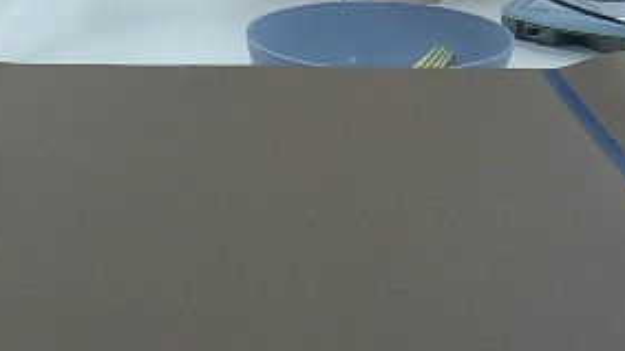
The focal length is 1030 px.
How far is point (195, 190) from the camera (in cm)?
50.8
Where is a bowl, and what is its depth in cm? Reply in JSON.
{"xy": [330, 32], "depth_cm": 84.3}
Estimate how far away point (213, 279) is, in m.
0.429
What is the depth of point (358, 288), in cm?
42.2
